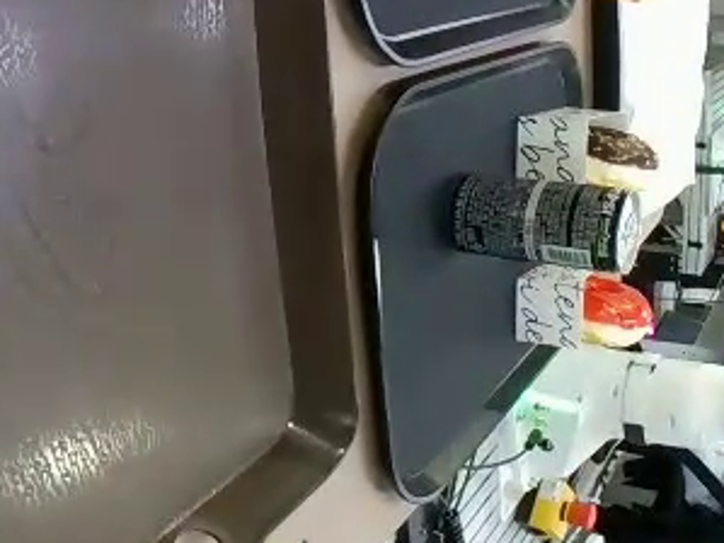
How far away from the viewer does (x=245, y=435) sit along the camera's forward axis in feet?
1.308

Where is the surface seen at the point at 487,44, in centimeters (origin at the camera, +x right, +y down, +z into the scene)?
(8.3, -15.4, 57.9)

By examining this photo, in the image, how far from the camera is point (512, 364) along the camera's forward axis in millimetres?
676

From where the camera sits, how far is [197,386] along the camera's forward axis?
1.205 ft

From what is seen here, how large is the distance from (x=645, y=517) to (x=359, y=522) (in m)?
2.838

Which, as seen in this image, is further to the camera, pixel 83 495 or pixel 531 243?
pixel 531 243

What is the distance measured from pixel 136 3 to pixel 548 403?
85.5 cm

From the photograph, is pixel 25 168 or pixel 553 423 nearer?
pixel 25 168

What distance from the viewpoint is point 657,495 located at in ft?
9.884

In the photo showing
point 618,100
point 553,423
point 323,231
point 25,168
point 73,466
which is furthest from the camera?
point 553,423

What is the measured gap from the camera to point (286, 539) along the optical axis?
17.35 inches

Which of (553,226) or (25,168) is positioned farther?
(553,226)

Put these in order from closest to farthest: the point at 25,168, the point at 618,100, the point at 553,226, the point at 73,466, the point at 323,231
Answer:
the point at 25,168
the point at 73,466
the point at 323,231
the point at 553,226
the point at 618,100

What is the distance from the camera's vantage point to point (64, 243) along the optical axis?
0.297 m

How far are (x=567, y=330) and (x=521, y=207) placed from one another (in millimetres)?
180

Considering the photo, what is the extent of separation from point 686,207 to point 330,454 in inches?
82.02

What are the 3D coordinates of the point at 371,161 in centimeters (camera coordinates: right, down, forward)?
(0.4, -5.8, 46.4)

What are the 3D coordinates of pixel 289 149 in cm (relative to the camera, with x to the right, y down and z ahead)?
(-3.3, -5.4, 38.7)

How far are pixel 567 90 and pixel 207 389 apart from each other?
46.0cm

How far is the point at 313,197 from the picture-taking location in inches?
15.59

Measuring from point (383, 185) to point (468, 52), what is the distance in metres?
0.129

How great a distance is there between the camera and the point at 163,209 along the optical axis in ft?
1.108

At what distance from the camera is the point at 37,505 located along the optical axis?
29.5 cm
